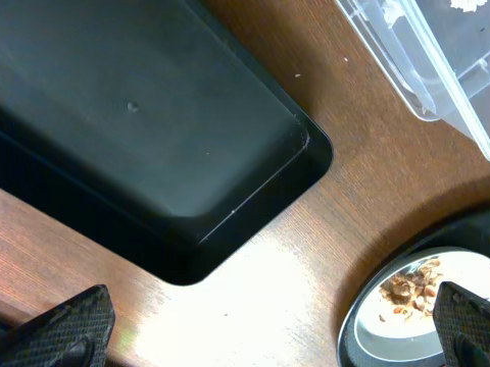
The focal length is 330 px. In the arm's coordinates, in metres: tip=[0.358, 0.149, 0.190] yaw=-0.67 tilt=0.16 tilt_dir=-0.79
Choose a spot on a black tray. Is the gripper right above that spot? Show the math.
Black tray: at (125, 120)
Where the gripper would land: (238, 114)
Error right in the picture ≈ -0.091 m
Error up in the picture ≈ -0.002 m
Picture right, in the arm's axes = (cos(yaw), sin(yaw)) = (cos(-0.67), sin(-0.67)) = (0.784, -0.621)
Picture up, in the arm's axes = (-sin(yaw), cos(yaw)) = (0.621, 0.784)
Move = error right × picture right + error up × picture up = -0.091 × (0.784, -0.621) + (-0.002) × (0.621, 0.784) = (-0.073, 0.055) m
Goal = tip + move = (0.358, 0.149) + (-0.073, 0.055) = (0.285, 0.204) m
Distance to move = √((-0.073)² + 0.055²) = 0.091 m
Lined up (within 0.02 m)? 0.091 ≥ 0.02, so no
